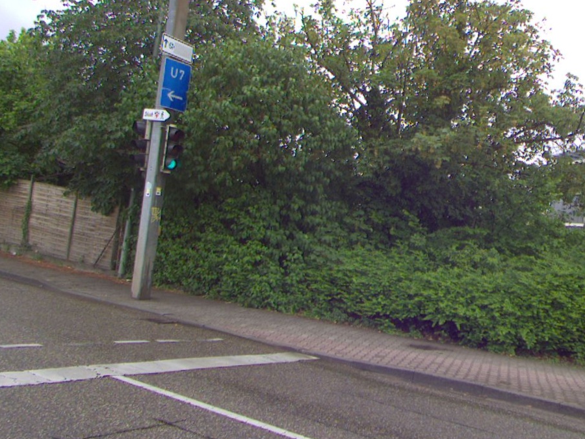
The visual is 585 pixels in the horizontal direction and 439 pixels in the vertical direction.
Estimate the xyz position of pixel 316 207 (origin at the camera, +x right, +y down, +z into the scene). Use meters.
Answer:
(0.52, -0.24, 13.48)

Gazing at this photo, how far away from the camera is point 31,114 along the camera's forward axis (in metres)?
19.0

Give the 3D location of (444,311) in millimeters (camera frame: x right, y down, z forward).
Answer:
(2794, 1632, 11524)

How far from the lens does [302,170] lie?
1236 centimetres

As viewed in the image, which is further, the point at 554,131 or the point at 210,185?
the point at 554,131

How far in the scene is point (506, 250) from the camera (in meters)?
13.0

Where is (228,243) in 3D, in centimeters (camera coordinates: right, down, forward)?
(-125, 49, 1364)

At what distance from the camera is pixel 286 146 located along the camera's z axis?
13.5m

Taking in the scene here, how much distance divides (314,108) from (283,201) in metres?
2.02

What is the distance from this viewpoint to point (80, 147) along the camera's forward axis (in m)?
14.1

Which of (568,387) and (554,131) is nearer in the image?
(568,387)

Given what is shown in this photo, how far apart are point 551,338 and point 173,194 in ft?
26.7

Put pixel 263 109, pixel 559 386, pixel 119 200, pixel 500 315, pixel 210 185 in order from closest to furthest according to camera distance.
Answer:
1. pixel 559 386
2. pixel 500 315
3. pixel 263 109
4. pixel 210 185
5. pixel 119 200

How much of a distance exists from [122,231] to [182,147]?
678cm

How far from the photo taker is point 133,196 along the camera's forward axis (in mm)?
15835

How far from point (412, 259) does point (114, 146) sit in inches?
255

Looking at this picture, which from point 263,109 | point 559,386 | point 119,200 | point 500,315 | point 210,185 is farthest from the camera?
point 119,200

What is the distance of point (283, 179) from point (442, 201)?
4.30 metres

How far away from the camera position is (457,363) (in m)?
9.35

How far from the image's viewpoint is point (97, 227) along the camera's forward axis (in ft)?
56.2

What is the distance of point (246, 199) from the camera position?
43.9ft

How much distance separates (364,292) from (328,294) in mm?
738

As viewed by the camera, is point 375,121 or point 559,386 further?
point 375,121
